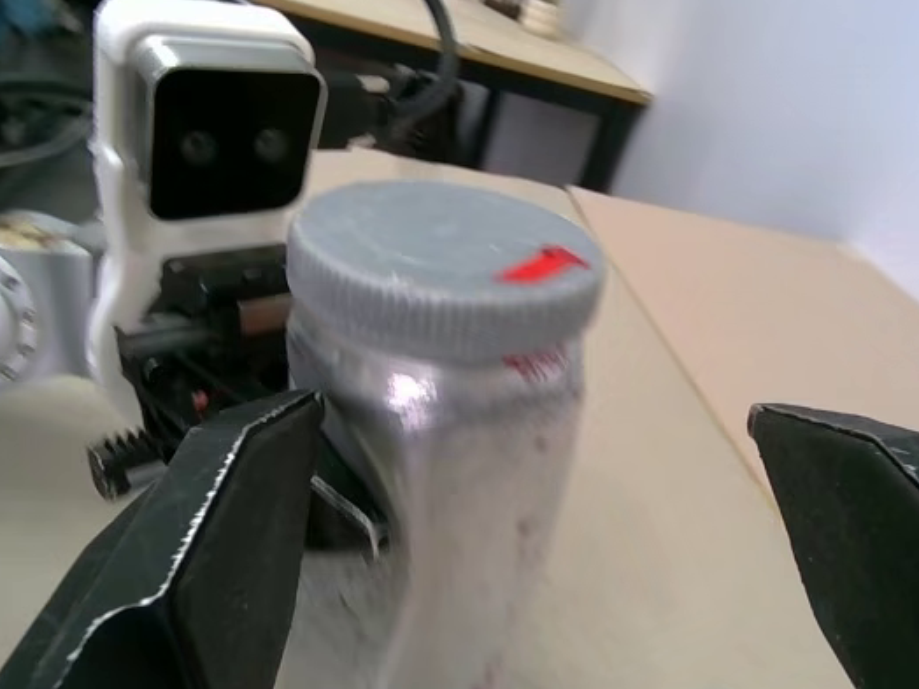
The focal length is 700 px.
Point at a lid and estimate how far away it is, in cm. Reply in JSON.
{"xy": [444, 260], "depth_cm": 11.4}
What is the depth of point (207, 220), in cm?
16.4
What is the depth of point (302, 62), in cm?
15.5
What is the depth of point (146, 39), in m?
0.140
